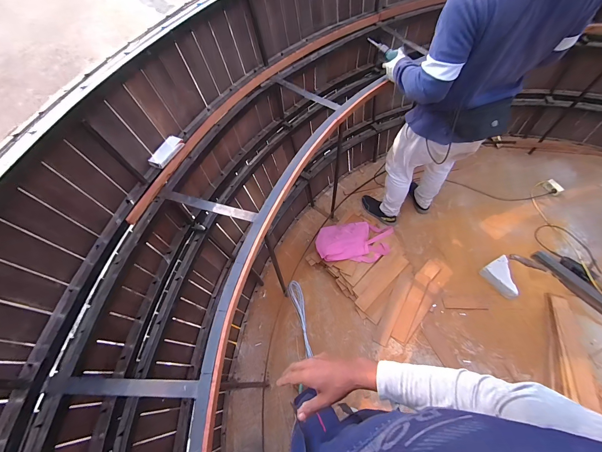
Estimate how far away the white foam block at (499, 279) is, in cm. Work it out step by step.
Endpoints: (491, 261), (514, 298)
Real size ≈ 23.8 cm
Size in the image = sqrt((514 - 491)^2 + (298 - 261)^2) = 44 px
Focal length ≈ 270 px
Distance = focal length * real size / size in the image = 270 * 23.8 / 44 = 146.0 cm
